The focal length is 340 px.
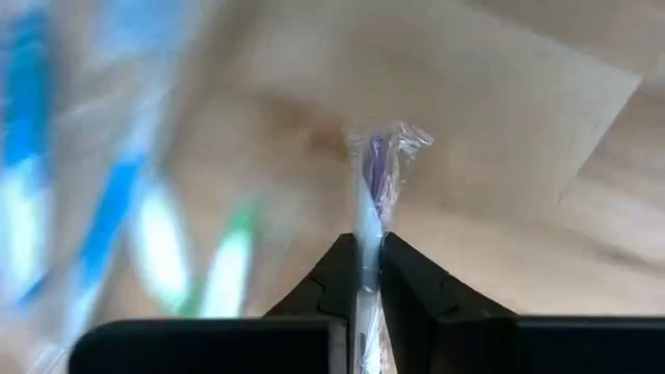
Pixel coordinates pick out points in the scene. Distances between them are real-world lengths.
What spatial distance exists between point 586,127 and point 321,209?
0.280 ft

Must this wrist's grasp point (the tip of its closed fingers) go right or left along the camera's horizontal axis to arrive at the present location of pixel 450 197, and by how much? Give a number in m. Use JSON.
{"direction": "right", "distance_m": 0.027}

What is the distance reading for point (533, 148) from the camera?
10.4 cm

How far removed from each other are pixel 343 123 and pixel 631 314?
0.410 ft

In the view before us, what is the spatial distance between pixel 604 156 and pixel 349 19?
0.290 ft

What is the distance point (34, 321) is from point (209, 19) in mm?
142

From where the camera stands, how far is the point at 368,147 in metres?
0.106

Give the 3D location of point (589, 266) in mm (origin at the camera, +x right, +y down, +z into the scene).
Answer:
(88, 28, 117)

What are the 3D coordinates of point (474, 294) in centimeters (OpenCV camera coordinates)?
(2.6, 2.1, 6.5)

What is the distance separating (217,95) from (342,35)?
0.041 meters

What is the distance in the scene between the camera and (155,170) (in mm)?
109

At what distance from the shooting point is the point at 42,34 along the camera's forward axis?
9.8 cm

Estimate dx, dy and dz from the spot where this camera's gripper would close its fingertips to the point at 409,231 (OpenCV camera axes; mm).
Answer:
(14, -3, 7)

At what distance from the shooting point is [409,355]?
0.072 metres

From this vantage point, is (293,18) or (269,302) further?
(269,302)

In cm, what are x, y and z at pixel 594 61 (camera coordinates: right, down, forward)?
(7.3, -3.5, 9.5)

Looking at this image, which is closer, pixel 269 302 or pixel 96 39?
pixel 96 39

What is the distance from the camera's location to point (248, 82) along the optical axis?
3.87 inches

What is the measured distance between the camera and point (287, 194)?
4.35 inches

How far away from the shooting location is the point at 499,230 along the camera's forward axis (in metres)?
0.115

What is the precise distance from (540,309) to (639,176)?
0.056 metres

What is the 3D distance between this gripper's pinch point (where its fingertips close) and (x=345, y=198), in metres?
0.017

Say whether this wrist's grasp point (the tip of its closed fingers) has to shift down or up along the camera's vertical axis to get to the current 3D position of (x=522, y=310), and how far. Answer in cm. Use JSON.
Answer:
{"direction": "down", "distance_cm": 2.8}

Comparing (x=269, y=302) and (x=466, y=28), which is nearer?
(x=466, y=28)

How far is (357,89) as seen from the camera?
4.04 inches
